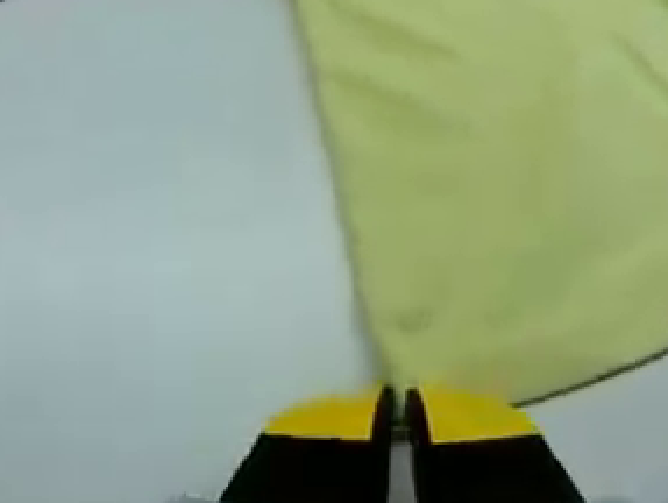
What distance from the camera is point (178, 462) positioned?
109mm

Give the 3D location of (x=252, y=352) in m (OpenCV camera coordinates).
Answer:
(-0.021, 0.026, 0.126)

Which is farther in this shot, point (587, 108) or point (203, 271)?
point (587, 108)

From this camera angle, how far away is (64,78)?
0.153m

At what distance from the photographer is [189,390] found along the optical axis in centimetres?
11.8

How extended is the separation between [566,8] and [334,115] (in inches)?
6.81

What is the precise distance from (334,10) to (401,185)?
3.49 inches

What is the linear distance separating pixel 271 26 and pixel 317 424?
153mm

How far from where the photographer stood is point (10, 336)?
112 mm

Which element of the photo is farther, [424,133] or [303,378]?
[424,133]

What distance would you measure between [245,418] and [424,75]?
138mm

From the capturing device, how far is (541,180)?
16.8 centimetres

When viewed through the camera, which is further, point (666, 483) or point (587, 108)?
point (587, 108)

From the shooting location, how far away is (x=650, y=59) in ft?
0.762

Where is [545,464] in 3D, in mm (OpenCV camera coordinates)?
(38, 41, 80)

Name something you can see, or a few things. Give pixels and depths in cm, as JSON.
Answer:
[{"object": "long-sleeved shirt", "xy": [541, 131], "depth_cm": 18.0}, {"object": "worktop", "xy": [5, 259], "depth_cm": 12.1}]

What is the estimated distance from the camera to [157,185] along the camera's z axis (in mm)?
142

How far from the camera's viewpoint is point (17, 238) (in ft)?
0.408
